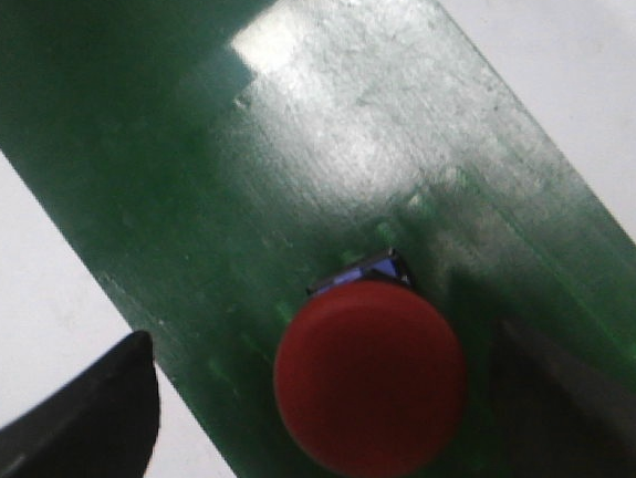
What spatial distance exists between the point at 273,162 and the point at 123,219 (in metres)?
0.056

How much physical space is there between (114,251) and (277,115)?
0.073m

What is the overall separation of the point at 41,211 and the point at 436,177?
7.71 inches

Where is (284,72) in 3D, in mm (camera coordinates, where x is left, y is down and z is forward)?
(11, -55, 179)

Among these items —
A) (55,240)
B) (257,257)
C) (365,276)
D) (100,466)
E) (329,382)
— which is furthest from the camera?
(55,240)

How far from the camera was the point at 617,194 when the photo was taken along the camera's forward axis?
23.4 centimetres

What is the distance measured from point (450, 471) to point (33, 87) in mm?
191

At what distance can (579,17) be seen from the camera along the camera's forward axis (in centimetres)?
23.3

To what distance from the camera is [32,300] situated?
27.0cm

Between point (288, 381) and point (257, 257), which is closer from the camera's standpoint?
point (288, 381)

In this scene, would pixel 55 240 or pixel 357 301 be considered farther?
pixel 55 240

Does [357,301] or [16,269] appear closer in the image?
[357,301]

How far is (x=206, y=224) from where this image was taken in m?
0.185

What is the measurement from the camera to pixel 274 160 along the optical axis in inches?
7.13

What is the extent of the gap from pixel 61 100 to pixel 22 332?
13.6 cm

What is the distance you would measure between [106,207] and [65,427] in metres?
0.123

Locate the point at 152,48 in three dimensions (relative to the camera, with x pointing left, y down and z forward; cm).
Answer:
(5.7, -6.5, 18.5)

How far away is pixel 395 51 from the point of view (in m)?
0.174

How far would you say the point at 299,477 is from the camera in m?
0.184

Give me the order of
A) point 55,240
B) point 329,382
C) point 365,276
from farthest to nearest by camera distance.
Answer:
point 55,240 > point 365,276 > point 329,382

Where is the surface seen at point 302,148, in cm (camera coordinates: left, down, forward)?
(0.5, -3.0, 18.0)

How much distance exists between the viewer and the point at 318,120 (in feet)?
0.586

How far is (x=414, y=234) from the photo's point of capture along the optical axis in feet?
0.578
